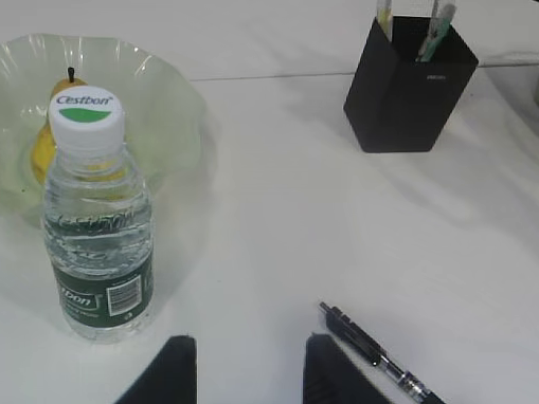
Input: State whether the black pen at (405, 382) appears left or right of the gripper. Use a full sentence.
Output: To bring the tool in line with the black pen at (405, 382), nudge it right.
Input: distance camera the black pen at (405, 382)
(in cm) Round it. Use a full sentence.
Output: As far as I can tell, the black pen at (405, 382) is 35 cm from the camera.
Input: vertical offset of the black pen at (405, 382) from the tool axis in the gripper's frame? (in cm) Round it. Use a full sentence.
Output: On the wrist cam picture, the black pen at (405, 382) is away from where the fingers aim, vertically, by 15 cm down.
